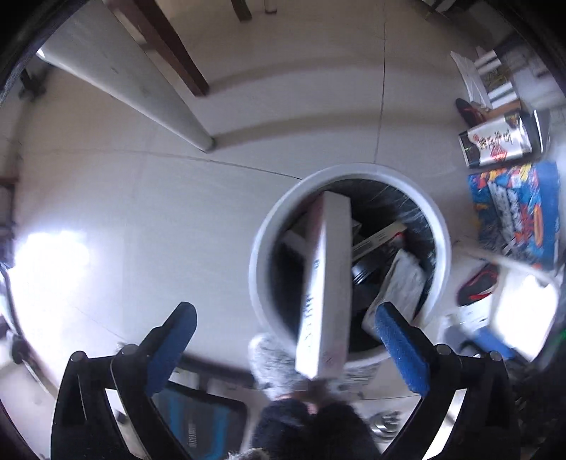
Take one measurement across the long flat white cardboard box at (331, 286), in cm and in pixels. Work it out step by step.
Physical span: about 5.6 cm
Opposite edges: (303, 284), (352, 288)
Span in pixels = sqrt((352 - 303)^2 + (288 - 284)^2) = 49 px
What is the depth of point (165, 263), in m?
0.505
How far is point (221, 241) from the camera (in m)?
0.498
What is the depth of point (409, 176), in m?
0.480
